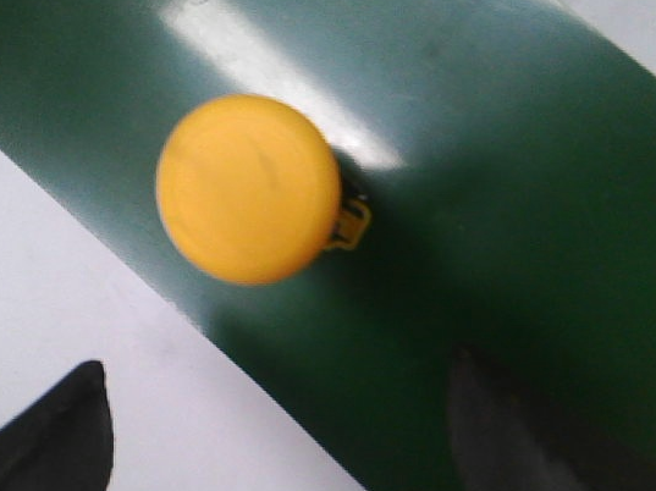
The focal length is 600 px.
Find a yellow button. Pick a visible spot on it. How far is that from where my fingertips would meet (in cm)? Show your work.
Where the fingertips would meet: pixel (283, 400), depth ≈ 11.7 cm
Yellow button: pixel (247, 171), depth ≈ 9.5 cm
Ahead = object depth - fingertip depth = 9.5 - 11.7 = -2.2 cm
Right of the fingertips ≈ -0.6 cm
Down from the fingertips ≈ -4.2 cm
Total distance = sqrt(ahead^2 + right^2 + down^2) = sqrt((-2.2)^2 + (-0.6)^2 + (-4.2)^2) = 4.8 cm
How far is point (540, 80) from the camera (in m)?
0.171
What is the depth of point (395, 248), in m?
0.182
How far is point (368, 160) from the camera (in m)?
0.182
